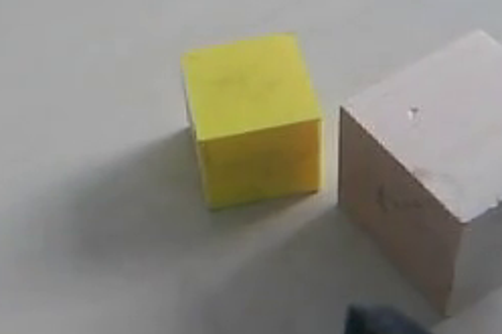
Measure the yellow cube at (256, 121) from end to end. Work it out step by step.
Physical span: about 8.2 cm
Endpoints: (242, 40), (270, 198)
Span in the image = sqrt((270 - 242)^2 + (198 - 40)^2) = 160 px
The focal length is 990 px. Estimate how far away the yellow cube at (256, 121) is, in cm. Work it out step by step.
Depth = focal length * physical span / span in the image = 990 * 8.2 / 160 = 50.7 cm
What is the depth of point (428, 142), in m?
0.429
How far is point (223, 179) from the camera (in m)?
0.499
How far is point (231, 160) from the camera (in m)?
0.489
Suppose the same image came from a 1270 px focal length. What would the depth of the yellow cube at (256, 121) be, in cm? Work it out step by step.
Depth = focal length * physical span / span in the image = 1270 * 8.2 / 160 = 65.1 cm
